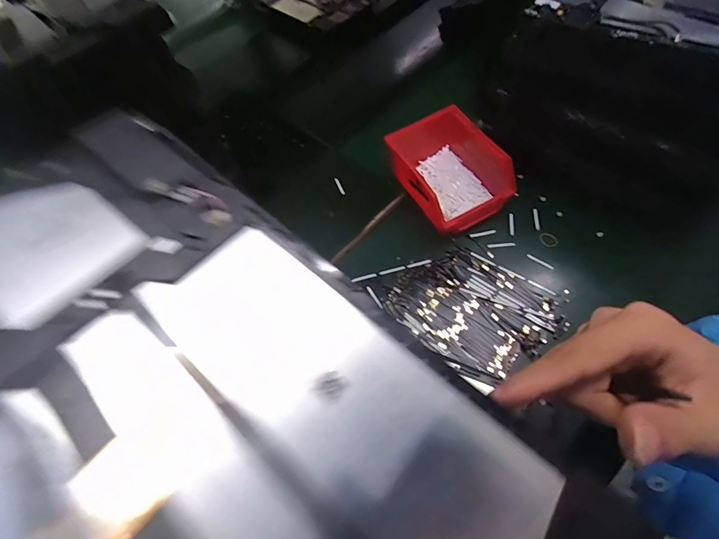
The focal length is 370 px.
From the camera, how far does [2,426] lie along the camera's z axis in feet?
0.30

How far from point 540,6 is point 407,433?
42.9 centimetres

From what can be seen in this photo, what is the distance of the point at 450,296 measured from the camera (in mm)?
428

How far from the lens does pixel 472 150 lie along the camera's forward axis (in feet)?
1.56

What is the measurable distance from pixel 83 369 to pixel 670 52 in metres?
0.47

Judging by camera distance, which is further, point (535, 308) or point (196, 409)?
point (535, 308)

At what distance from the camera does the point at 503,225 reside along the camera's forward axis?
469 millimetres

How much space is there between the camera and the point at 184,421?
0.322 feet

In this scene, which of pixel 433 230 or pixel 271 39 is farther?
pixel 271 39

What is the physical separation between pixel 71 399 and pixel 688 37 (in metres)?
0.48

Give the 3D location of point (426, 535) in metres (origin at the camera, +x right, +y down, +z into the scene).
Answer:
(0.018, 0.072, 0.099)

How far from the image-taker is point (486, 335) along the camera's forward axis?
0.40 meters

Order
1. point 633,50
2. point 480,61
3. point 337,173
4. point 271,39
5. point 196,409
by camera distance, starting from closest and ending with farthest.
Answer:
1. point 196,409
2. point 633,50
3. point 480,61
4. point 337,173
5. point 271,39

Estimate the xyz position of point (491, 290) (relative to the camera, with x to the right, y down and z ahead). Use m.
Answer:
(0.155, 0.025, 0.428)

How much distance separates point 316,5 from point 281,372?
0.94 meters

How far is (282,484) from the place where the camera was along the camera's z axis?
0.10m

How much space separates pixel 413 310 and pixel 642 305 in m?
0.27

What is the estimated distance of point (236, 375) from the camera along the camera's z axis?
10.7cm

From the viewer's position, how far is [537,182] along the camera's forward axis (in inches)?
20.88

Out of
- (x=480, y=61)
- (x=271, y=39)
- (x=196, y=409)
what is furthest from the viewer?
(x=271, y=39)

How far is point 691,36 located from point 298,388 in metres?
0.43

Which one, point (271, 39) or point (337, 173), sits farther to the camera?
point (271, 39)

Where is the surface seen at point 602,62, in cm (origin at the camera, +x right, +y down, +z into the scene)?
(23.8, -20.2, 35.7)
